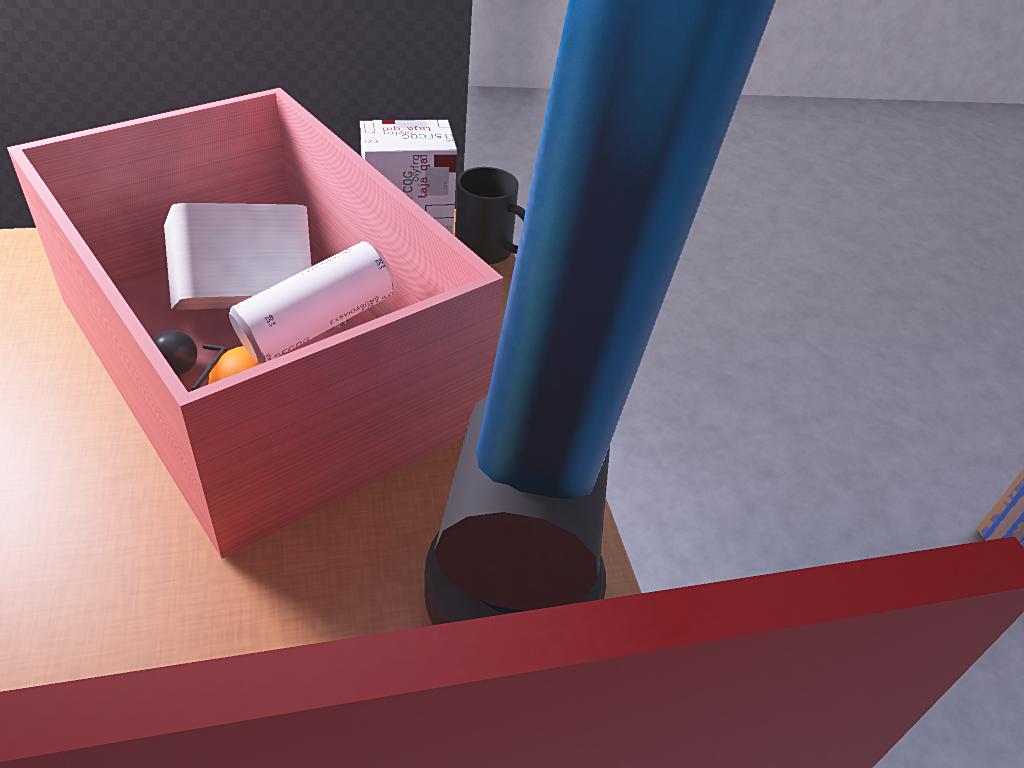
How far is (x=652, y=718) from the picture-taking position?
29.3cm

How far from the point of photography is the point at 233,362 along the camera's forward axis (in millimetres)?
699

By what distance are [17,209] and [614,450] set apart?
1297 millimetres

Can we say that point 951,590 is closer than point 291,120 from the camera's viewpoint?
Yes

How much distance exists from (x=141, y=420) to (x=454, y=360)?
278 mm

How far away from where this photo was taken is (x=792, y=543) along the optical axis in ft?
5.958

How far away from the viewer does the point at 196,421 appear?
1.784ft

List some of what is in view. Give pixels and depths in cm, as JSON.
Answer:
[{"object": "mug", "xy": [487, 214], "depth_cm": 90.7}, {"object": "can", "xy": [312, 301], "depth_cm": 68.2}]

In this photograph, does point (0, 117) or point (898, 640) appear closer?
point (898, 640)

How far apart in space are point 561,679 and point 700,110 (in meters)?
0.221

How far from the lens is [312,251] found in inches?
36.84

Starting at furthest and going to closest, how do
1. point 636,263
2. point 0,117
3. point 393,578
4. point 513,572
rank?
point 0,117 → point 393,578 → point 513,572 → point 636,263

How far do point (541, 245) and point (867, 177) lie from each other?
9.991 ft

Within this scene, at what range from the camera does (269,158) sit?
2.914ft

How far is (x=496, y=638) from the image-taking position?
0.831 feet

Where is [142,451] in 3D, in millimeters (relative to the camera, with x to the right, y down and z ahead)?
(-318, 58, 714)

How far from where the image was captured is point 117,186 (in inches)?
31.60

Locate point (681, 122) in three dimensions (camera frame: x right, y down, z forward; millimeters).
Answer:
(68, -104, 331)
